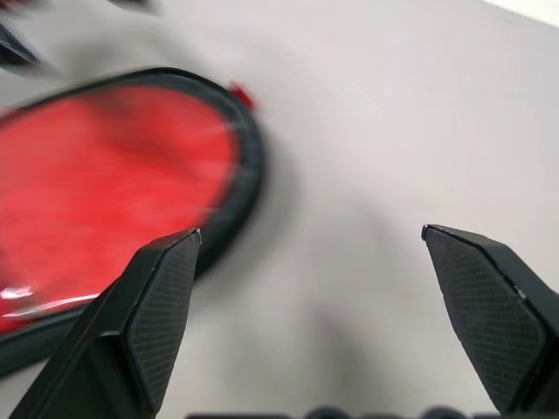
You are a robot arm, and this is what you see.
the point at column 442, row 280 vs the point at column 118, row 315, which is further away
The point at column 442, row 280.
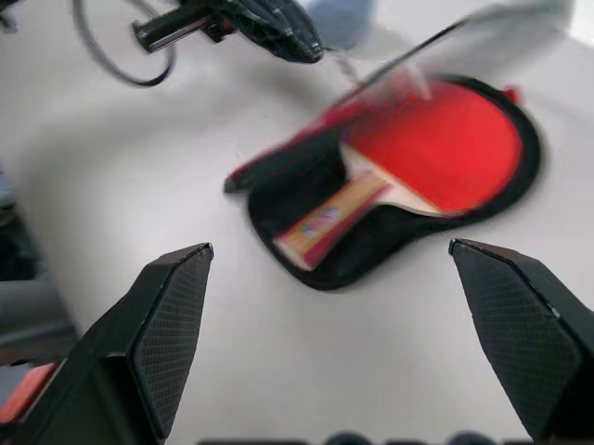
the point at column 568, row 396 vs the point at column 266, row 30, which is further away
The point at column 266, row 30.
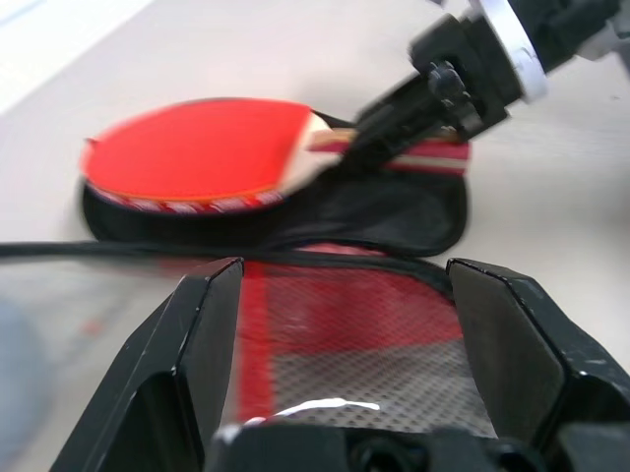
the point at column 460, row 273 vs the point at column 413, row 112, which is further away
The point at column 413, row 112.
